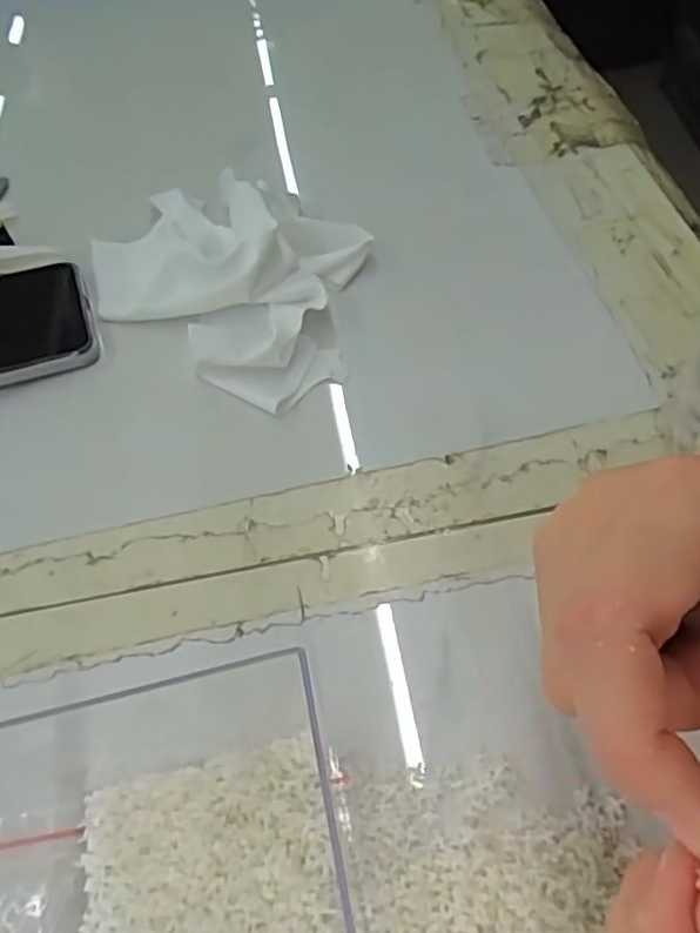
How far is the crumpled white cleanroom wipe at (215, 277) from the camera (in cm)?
36.1
